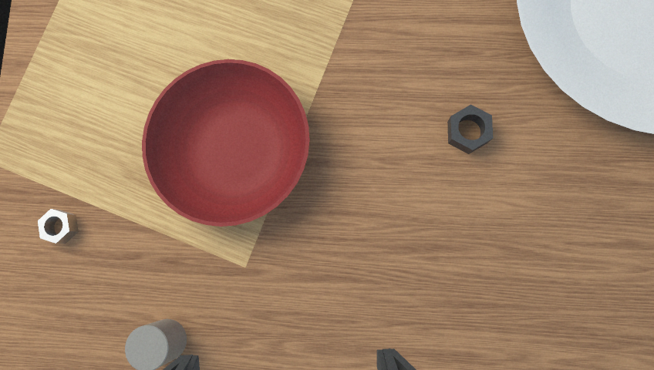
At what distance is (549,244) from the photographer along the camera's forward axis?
1.295 ft

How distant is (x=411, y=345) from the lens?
393 mm

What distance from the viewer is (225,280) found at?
412 millimetres

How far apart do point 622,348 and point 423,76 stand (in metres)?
0.261

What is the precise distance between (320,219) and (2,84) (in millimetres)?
314

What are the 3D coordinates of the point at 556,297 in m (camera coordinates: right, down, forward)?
(0.178, 0.088, 0.389)

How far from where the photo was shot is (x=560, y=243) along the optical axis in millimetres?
394

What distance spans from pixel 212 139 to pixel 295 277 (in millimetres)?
136

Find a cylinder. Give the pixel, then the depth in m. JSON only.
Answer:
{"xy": [155, 344], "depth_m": 0.370}

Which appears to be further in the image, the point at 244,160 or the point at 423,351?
the point at 244,160

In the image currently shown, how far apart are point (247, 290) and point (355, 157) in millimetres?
140

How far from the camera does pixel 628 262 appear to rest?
0.388 meters

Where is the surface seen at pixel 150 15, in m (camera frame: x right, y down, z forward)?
(-0.159, -0.152, 0.450)

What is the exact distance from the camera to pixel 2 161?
17.41 inches

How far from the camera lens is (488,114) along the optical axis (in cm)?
39.6

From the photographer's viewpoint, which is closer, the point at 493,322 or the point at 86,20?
the point at 493,322

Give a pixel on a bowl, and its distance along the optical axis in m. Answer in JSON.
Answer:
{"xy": [225, 142], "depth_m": 0.423}

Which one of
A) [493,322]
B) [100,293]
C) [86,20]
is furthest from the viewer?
[86,20]

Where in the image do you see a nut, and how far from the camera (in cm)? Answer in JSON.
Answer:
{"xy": [477, 118], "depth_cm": 40.2}

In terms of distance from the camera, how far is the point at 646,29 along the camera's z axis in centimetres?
40.8
